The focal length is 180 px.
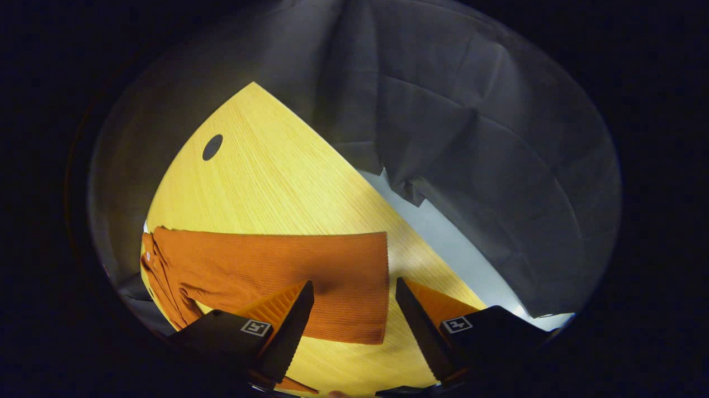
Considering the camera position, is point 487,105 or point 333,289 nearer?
point 333,289

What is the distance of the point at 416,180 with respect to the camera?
0.542 m

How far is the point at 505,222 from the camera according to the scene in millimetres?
378

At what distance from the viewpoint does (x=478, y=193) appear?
1.332 feet

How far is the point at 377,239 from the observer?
0.436 feet

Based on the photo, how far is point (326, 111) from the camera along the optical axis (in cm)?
46.8

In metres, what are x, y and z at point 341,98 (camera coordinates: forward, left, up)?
(0.429, 0.037, 0.321)

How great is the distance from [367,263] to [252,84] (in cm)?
39.2

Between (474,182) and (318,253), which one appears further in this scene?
(474,182)

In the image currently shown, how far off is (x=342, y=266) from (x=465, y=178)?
428 millimetres

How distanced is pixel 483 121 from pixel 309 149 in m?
0.336

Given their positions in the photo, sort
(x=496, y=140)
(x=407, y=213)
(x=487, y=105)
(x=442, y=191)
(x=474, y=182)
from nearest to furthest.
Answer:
1. (x=487, y=105)
2. (x=496, y=140)
3. (x=474, y=182)
4. (x=442, y=191)
5. (x=407, y=213)

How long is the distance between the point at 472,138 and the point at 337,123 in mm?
381

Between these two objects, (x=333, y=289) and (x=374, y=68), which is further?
(x=374, y=68)

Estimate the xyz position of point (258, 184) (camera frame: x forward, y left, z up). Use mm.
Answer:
(165, 98, 17)

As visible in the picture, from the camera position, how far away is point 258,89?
0.732 ft

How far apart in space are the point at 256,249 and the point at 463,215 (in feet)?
1.839

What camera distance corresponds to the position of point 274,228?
150 mm

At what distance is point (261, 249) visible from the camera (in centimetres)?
15.0

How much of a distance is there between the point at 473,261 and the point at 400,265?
0.661 meters

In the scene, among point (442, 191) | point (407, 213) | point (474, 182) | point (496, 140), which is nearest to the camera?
point (496, 140)

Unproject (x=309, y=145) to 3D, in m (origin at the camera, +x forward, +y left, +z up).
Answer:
(0.163, 0.044, 0.059)

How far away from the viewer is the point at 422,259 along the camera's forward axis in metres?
0.122
